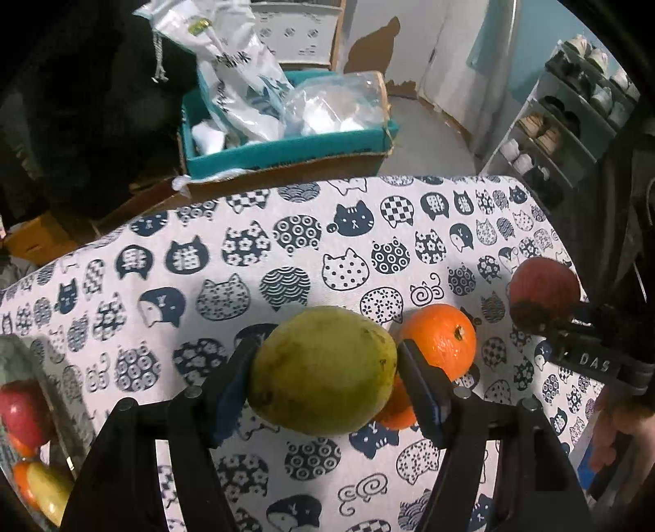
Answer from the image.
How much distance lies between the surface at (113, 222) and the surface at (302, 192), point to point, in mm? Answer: 586
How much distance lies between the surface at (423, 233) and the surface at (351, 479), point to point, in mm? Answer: 234
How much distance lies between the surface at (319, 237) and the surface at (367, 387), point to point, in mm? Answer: 151
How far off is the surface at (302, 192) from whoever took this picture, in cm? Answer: 22.0
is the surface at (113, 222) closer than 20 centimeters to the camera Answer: no
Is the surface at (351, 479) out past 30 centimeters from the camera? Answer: no
